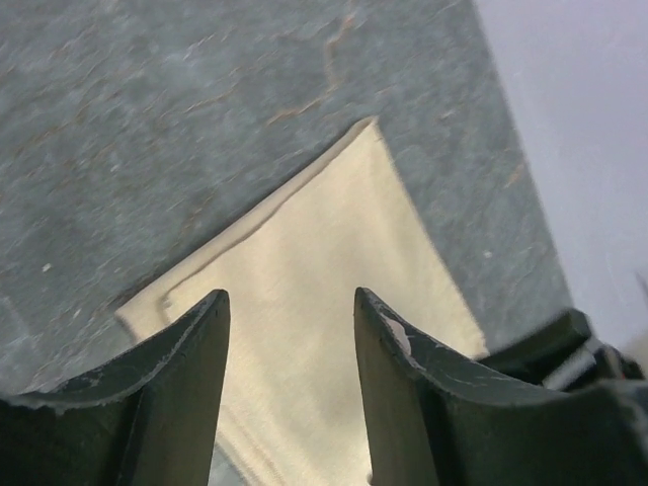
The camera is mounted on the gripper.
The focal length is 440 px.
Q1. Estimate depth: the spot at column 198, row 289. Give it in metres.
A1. 0.254 m

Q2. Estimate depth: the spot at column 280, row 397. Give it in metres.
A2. 0.286 m

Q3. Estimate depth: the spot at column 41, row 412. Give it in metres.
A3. 0.039 m

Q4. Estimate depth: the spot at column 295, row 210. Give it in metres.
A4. 0.302 m

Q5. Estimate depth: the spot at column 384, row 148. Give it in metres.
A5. 0.365 m

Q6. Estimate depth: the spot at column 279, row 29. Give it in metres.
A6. 0.325 m

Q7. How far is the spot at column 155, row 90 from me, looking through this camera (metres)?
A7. 0.257 m

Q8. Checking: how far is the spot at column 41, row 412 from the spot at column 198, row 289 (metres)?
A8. 0.220 m

